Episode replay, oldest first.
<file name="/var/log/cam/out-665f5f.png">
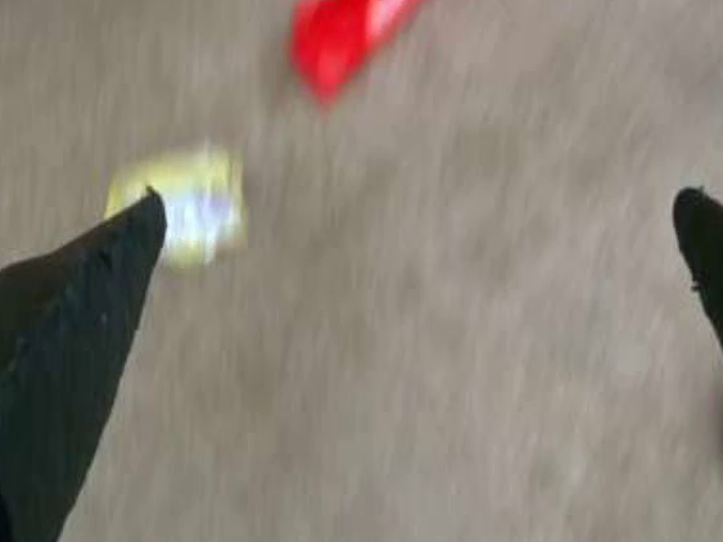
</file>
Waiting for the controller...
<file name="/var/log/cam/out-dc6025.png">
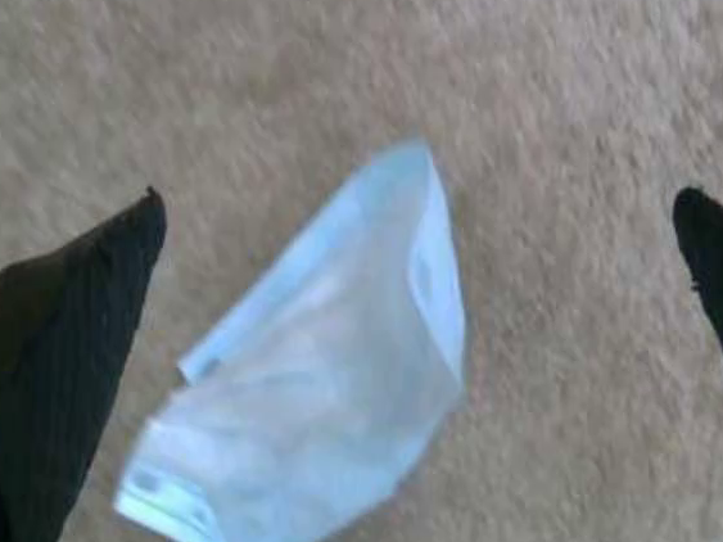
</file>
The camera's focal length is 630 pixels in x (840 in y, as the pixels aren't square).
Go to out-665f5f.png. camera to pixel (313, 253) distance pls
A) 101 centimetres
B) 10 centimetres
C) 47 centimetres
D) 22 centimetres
C
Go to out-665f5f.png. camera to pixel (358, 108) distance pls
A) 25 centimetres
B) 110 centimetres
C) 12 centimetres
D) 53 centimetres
D
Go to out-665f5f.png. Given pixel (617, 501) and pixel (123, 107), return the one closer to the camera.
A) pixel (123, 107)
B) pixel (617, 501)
B
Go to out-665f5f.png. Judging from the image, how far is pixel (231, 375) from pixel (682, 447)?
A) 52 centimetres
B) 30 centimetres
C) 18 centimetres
B
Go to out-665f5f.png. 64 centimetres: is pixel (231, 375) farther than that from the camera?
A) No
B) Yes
A
